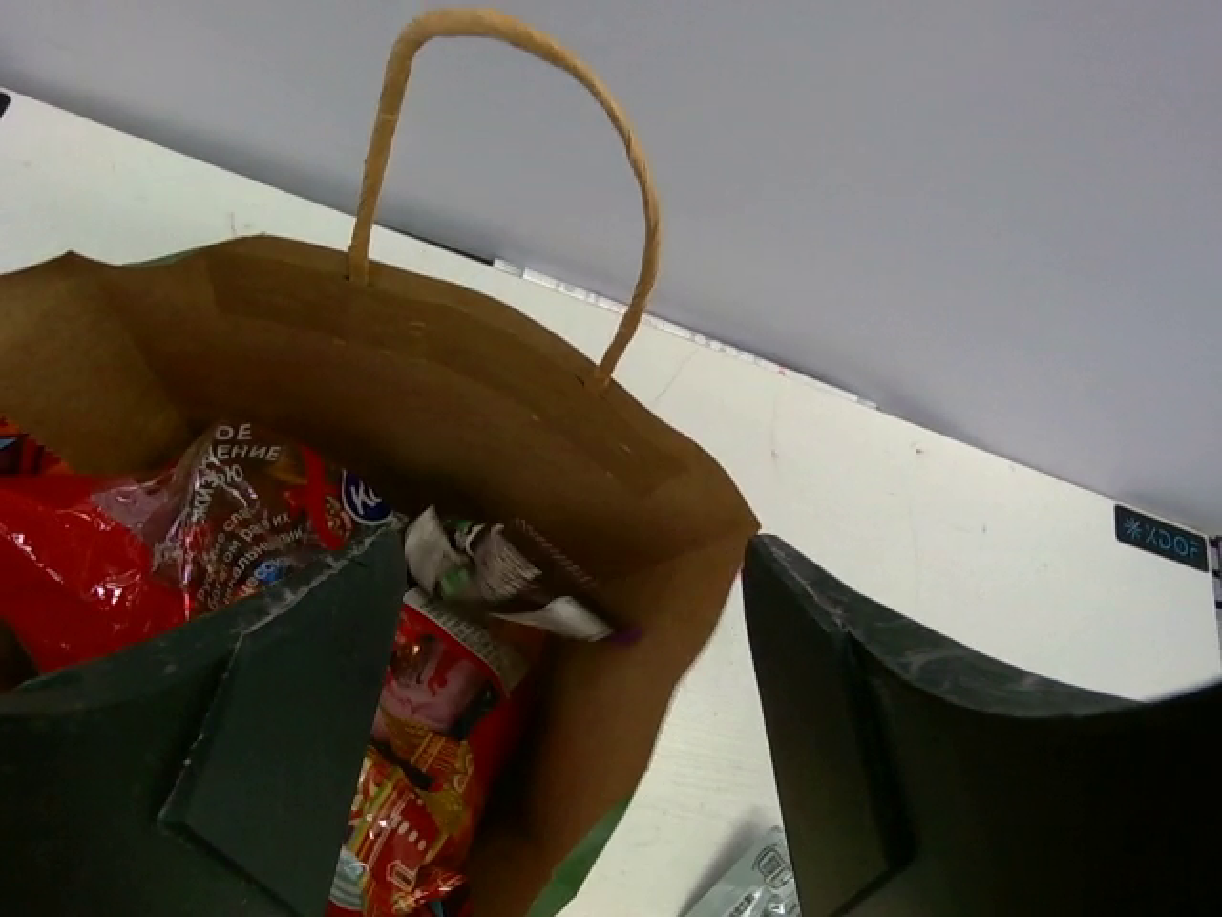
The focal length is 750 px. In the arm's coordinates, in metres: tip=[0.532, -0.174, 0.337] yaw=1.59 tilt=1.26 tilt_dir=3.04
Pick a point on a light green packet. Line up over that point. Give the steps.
Light green packet: at (757, 887)
Spot straight below the gripper: (456, 631)
Error right in the picture: about 0.213 m
Error up in the picture: about -0.115 m
Picture right, in the arm's axes = (cos(yaw), sin(yaw)) = (cos(1.59), sin(1.59)) = (-0.019, 1.000)
Picture up, in the arm's axes = (-sin(yaw), cos(yaw)) = (-1.000, -0.019)
Move = error right * picture right + error up * picture up = 0.213 * (-0.019, 1.000) + (-0.115) * (-1.000, -0.019) = (0.111, 0.215) m
Goal = tip + move = (0.532, -0.174) + (0.111, 0.215) = (0.643, 0.041) m
Length of the move = sqrt(0.111^2 + 0.215^2) = 0.242 m
Lined up already (within 0.02 m)? 0.242 >= 0.02, so no
